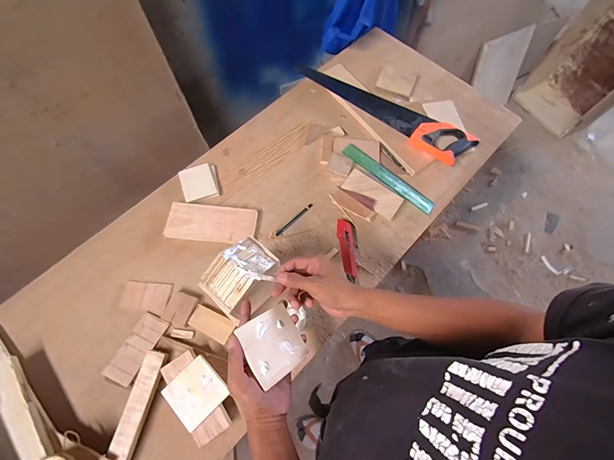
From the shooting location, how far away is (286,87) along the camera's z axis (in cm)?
113.6

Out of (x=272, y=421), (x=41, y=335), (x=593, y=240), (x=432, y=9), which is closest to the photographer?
(x=272, y=421)

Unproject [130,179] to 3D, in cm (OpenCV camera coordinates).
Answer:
(-57.7, -16.6, 97.9)

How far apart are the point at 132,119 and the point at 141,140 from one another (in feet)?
0.240

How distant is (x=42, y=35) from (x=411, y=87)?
2.901ft

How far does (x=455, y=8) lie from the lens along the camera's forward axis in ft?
3.970

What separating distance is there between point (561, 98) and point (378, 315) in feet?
7.218

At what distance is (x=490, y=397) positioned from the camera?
241 millimetres

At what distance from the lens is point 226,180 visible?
730mm

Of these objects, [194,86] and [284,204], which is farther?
[194,86]

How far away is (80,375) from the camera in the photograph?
562 millimetres

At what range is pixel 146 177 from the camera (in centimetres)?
100.8

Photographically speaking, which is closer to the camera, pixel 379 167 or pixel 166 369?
pixel 166 369

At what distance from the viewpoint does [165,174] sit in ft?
3.395

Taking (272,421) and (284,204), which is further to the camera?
(284,204)

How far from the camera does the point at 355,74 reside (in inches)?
33.43

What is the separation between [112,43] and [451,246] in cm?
150.5

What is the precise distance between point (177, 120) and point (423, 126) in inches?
28.32

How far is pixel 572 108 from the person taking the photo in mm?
1803

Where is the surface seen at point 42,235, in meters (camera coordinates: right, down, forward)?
(-0.845, 0.017, 0.956)

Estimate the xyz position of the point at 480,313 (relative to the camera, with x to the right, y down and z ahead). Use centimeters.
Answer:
(23.8, 11.5, 41.2)

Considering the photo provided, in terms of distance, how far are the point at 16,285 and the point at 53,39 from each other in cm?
86.2

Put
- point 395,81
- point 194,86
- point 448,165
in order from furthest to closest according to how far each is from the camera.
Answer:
1. point 194,86
2. point 395,81
3. point 448,165
